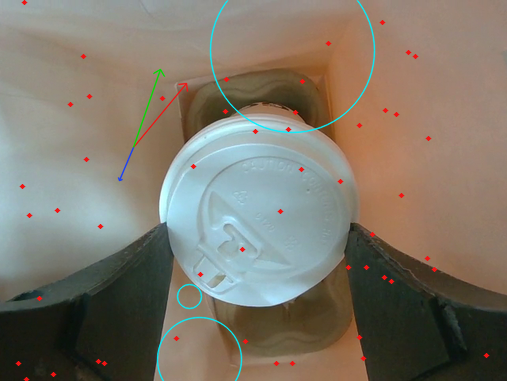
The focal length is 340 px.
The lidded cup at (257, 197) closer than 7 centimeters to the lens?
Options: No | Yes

No

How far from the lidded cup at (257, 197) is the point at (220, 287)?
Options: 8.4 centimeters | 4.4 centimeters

4.4 centimeters

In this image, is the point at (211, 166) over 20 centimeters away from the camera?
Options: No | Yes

No

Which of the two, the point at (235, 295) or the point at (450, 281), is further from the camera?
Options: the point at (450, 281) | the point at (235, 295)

the point at (235, 295)

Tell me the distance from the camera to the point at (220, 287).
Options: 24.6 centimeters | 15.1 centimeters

15.1 centimeters

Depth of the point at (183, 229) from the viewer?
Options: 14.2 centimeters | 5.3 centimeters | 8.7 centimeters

14.2 centimeters

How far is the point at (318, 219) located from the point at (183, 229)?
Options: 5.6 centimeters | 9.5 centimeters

5.6 centimeters

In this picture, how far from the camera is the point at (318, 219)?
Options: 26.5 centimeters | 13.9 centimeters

13.9 centimeters

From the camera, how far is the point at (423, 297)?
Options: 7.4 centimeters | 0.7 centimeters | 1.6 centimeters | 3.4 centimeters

7.4 centimeters

